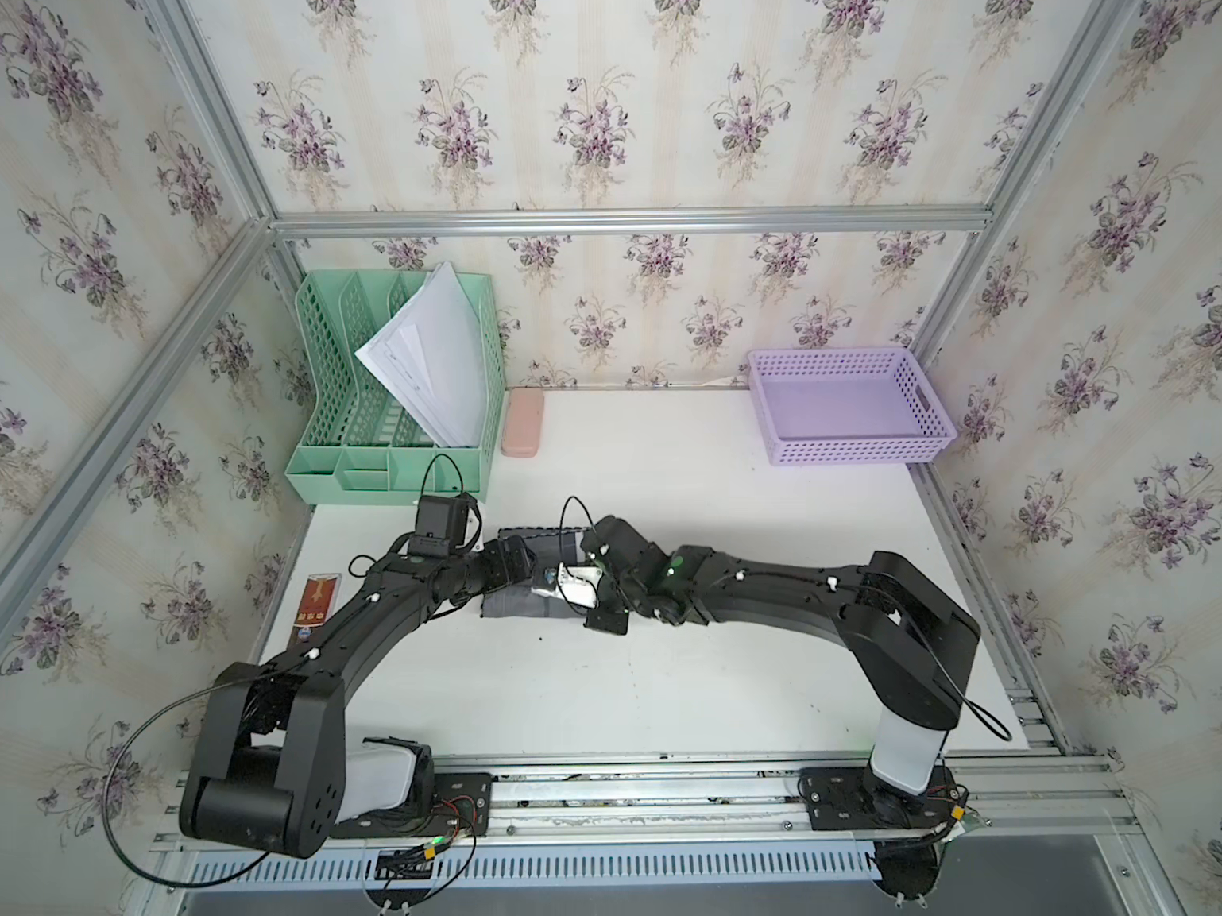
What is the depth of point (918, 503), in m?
1.059
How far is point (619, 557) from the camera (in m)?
0.675
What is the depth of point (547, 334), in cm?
118.3
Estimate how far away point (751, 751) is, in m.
0.800
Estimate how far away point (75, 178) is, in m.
0.635
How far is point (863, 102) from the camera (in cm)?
86.4
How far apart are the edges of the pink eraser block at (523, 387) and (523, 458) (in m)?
0.179
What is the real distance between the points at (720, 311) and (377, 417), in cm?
71.3
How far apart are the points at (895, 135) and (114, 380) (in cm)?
112.5
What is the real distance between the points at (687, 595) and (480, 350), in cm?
61.9
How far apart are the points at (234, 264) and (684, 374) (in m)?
0.827
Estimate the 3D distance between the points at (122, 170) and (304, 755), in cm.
70.8
